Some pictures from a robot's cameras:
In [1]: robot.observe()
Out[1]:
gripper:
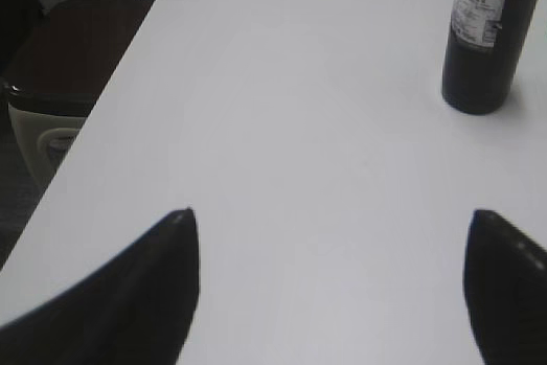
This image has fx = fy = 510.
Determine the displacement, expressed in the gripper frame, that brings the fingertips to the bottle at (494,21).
4.9 in right, 0.0 in up and 11.0 in forward
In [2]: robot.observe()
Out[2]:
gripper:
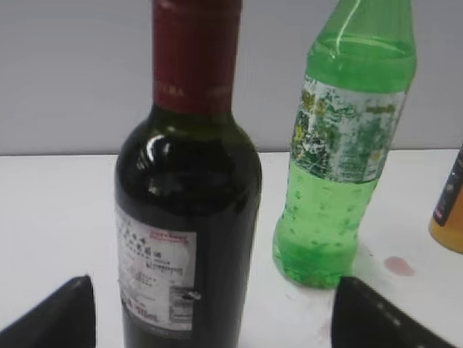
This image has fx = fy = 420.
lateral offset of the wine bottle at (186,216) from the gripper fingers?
0.4 in left
